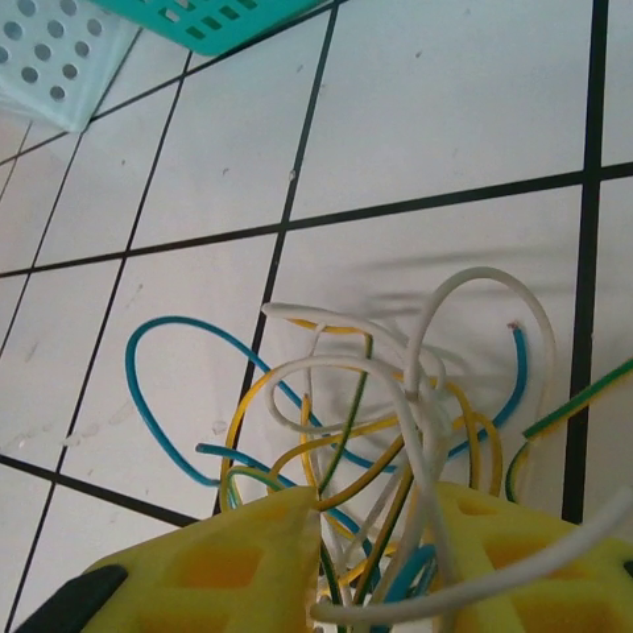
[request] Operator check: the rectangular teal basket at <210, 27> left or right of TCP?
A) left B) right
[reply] A) left
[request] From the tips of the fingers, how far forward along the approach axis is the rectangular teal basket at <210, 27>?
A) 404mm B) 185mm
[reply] B) 185mm
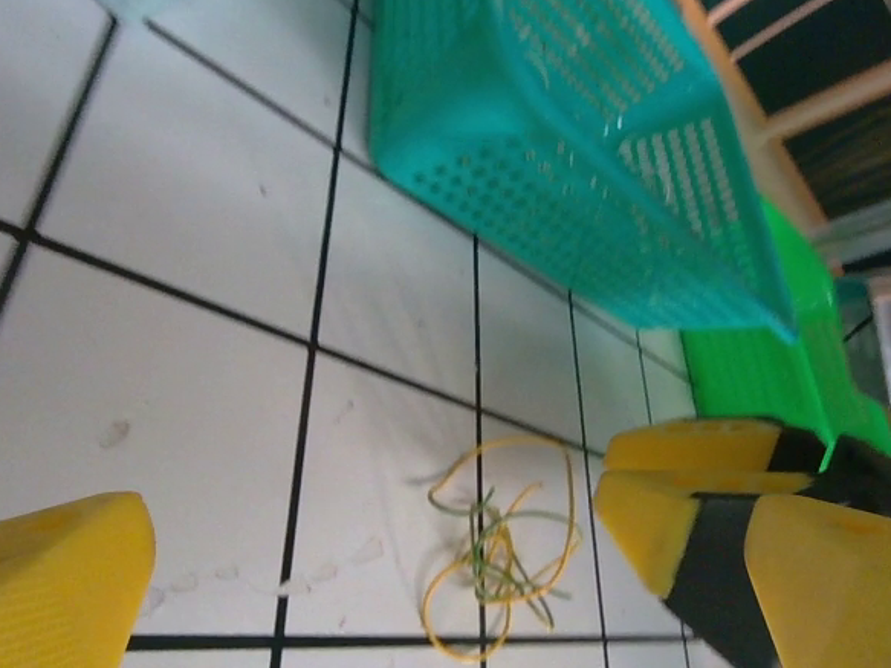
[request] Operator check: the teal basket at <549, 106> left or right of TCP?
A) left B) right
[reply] B) right
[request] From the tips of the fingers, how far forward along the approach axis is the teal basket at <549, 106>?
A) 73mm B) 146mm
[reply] B) 146mm
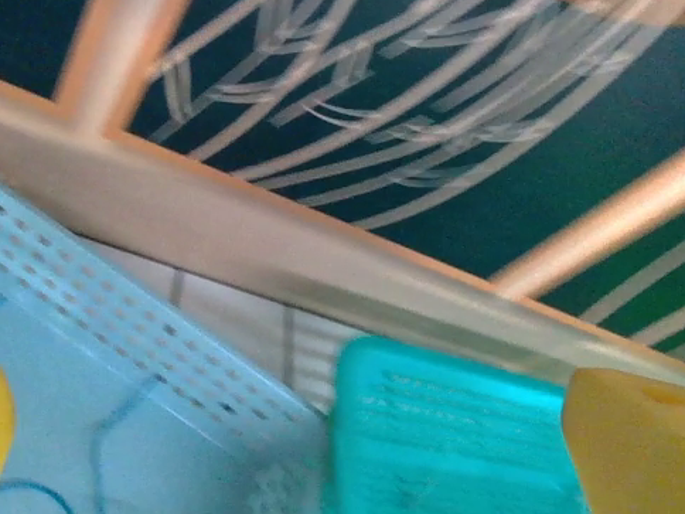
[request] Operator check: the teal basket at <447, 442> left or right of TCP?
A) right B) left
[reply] A) right
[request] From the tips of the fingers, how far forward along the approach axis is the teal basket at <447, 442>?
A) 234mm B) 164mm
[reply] A) 234mm
